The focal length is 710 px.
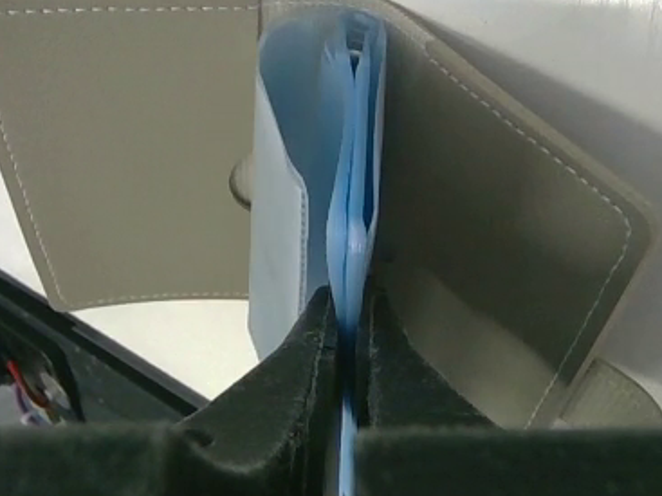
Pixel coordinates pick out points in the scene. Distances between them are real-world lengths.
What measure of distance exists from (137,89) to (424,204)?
0.220 ft

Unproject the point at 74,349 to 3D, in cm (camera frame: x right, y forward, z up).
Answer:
(-14.4, 41.4, -5.7)

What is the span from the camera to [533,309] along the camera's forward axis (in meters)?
0.147

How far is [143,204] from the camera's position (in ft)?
0.583

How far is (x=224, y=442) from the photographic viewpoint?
7.4 centimetres

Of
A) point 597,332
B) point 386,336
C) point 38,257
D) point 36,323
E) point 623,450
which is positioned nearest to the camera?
point 623,450

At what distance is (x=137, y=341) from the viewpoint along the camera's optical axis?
0.349 m

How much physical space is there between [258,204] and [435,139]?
40 millimetres

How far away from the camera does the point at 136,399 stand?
0.392 m

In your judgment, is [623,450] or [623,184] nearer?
[623,450]

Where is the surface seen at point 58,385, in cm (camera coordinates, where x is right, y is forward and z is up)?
(-16.6, 45.1, -8.4)

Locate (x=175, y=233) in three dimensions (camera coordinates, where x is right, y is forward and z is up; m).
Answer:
(-0.039, 0.185, 0.004)

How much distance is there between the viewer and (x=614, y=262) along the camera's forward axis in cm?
13.2

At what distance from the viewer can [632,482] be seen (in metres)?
0.032

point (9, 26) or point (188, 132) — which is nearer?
point (9, 26)

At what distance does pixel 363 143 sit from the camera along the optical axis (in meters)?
0.118

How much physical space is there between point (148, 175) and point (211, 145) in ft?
0.058

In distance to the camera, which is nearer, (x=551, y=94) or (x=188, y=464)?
(x=188, y=464)

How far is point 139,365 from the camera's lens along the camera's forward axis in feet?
1.233

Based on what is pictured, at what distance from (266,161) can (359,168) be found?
0.098ft

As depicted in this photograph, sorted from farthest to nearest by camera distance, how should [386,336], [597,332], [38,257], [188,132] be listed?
[38,257], [188,132], [597,332], [386,336]

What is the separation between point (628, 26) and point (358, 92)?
47 millimetres

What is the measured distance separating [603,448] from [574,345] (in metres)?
0.119
